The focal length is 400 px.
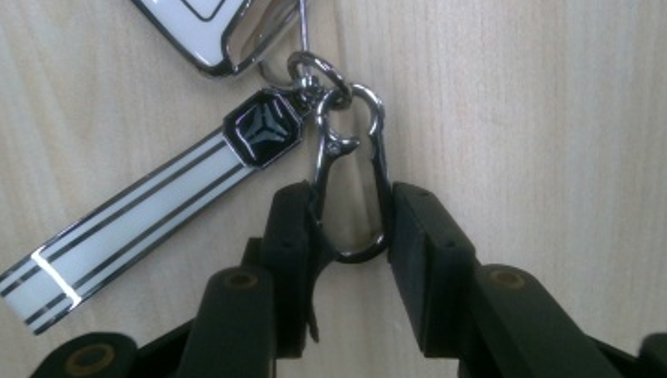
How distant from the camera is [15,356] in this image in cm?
11.6

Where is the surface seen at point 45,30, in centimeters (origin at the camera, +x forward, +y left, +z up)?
(9.9, 7.5, 4.1)

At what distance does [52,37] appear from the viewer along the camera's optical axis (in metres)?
0.100

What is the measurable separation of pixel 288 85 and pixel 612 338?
11.2 centimetres

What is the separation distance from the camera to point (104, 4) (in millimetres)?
98

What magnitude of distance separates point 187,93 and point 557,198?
0.102 m

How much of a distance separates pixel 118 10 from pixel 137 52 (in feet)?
0.037

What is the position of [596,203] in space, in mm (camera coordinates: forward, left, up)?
(110, -70, -4)

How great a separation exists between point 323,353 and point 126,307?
5.9 centimetres

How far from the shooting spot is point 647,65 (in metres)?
0.103

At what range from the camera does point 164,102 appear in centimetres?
10.3

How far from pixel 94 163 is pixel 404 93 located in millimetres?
85

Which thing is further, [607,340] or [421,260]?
[607,340]

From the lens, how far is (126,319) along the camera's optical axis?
0.115 metres

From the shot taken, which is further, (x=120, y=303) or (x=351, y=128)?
(x=120, y=303)

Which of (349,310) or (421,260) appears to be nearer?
(421,260)

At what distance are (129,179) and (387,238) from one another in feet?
0.233

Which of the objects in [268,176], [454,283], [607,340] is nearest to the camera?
[454,283]

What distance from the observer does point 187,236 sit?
11.1 cm

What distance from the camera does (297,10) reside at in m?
0.085

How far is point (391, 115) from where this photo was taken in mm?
99

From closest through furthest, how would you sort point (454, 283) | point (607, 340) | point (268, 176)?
point (454, 283), point (268, 176), point (607, 340)

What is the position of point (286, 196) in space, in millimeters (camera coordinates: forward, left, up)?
(88, 10, -2)
